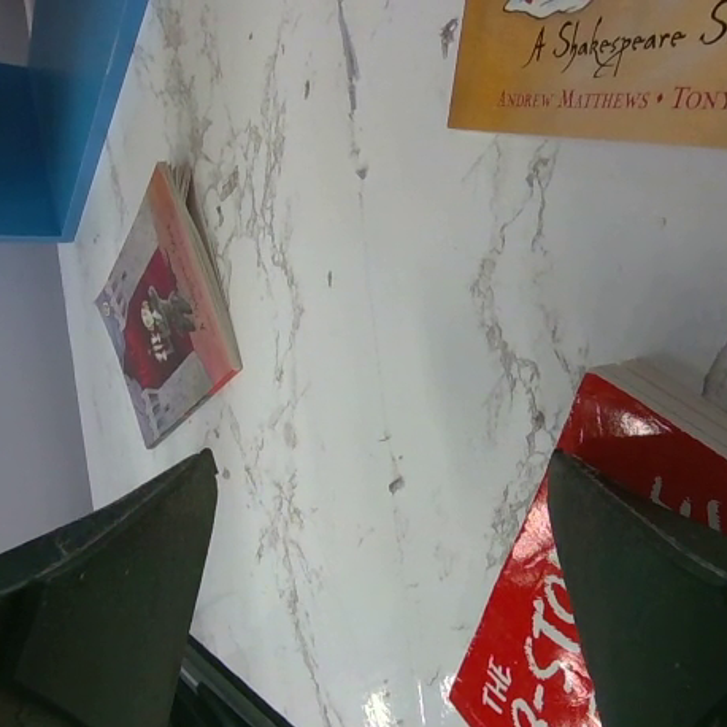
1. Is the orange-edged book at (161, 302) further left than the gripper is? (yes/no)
yes
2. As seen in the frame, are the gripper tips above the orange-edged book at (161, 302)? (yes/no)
no
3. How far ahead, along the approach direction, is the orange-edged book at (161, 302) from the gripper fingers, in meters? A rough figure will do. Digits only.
0.22
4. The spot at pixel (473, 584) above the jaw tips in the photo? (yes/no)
no
